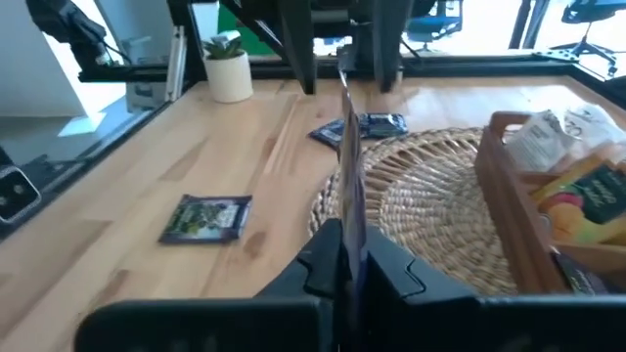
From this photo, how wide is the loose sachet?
8 cm
